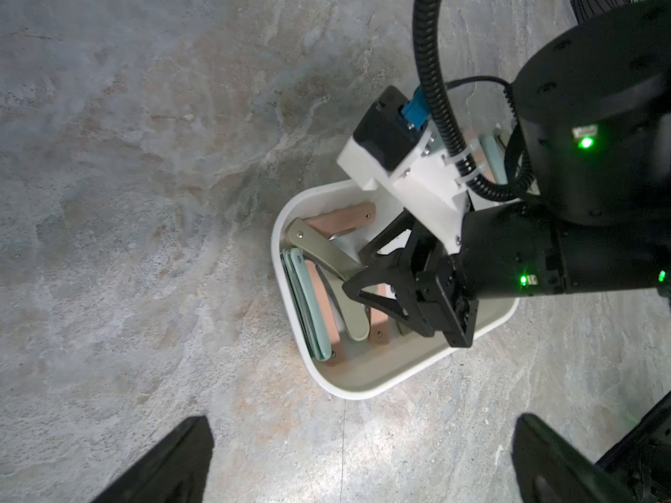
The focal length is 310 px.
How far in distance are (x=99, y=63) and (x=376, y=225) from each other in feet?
0.930

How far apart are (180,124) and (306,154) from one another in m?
0.117

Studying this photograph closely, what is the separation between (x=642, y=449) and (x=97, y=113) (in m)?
0.740

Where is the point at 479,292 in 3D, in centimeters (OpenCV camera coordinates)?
(9.4, 2.5, 19.4)

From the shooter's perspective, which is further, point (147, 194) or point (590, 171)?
point (147, 194)

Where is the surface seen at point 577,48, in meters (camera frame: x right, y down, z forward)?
(0.103, -0.080, 0.124)

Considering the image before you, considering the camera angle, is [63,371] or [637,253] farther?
[63,371]

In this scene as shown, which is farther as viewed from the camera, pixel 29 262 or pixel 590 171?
pixel 29 262

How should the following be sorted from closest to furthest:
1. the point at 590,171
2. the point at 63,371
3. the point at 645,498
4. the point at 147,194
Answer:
the point at 590,171 < the point at 63,371 < the point at 147,194 < the point at 645,498

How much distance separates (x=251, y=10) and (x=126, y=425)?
0.386m

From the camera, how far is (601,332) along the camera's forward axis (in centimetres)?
42.9

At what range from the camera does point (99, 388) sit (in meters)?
0.241

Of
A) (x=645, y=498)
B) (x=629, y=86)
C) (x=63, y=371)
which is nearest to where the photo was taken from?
(x=629, y=86)

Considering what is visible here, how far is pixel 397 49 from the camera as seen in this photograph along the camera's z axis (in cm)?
40.4

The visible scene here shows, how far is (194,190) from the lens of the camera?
28.9 centimetres

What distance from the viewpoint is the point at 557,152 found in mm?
121

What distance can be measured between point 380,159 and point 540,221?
3.86 inches

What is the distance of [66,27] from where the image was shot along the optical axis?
0.282 m

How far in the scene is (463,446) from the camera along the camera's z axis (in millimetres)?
323

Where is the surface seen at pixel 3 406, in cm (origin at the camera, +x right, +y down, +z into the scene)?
(-22.1, 9.8, 22.3)

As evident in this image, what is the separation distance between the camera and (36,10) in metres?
0.277

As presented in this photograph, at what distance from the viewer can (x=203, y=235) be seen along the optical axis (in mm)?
284

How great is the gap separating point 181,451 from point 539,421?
9.7 centimetres
